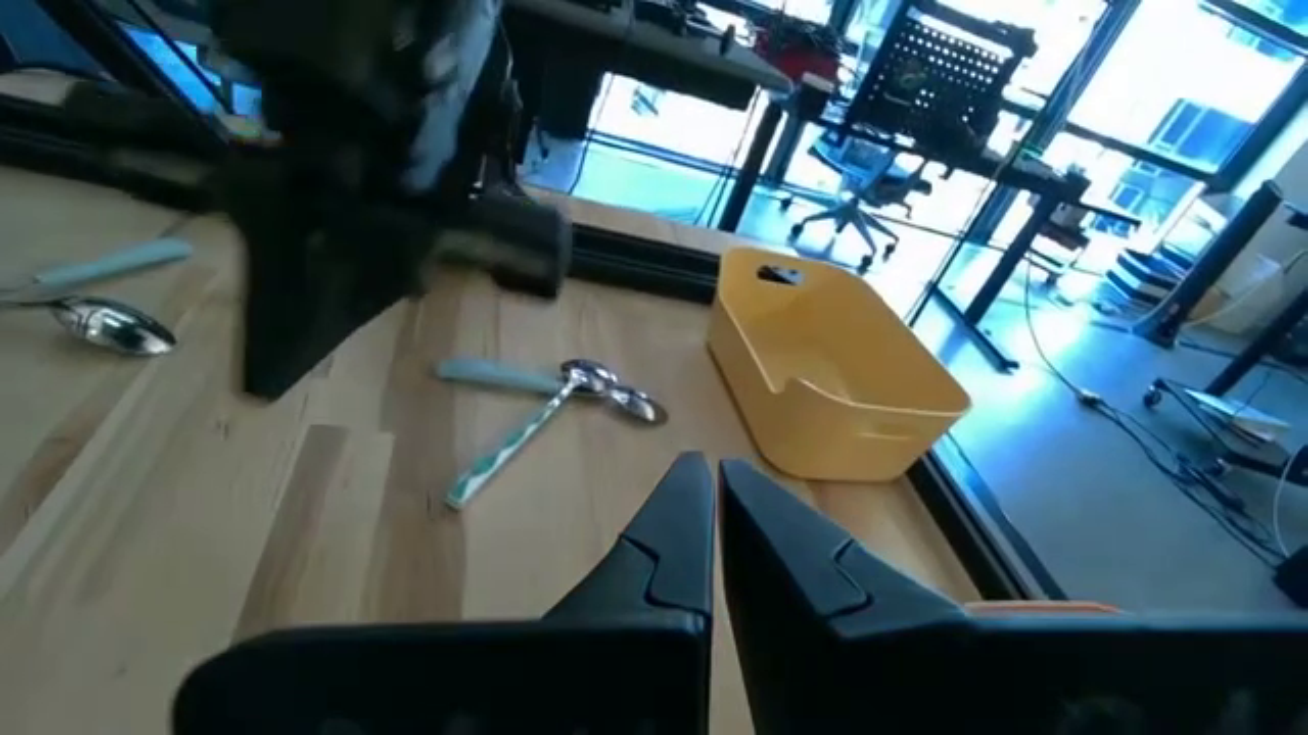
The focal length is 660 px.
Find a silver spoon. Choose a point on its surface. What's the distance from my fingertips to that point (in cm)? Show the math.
Where the fingertips would meet: pixel (730, 480), depth: about 10.9 cm
Silver spoon: pixel (107, 323), depth: about 35.9 cm
Forward = object depth - fingertip depth = 35.9 - 10.9 = 25.0 cm
Right of the fingertips: about -31.8 cm
Down from the fingertips: about -4.2 cm
Distance = sqrt(forward^2 + right^2 + down^2) = sqrt(25.0^2 + (-31.8)^2 + (-4.2)^2) = 40.7 cm
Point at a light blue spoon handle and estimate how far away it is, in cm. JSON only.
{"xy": [475, 478], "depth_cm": 35.9}
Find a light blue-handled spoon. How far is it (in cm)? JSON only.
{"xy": [587, 376], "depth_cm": 46.2}
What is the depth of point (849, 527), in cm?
43.2
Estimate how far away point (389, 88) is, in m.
0.223
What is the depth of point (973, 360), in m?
2.921
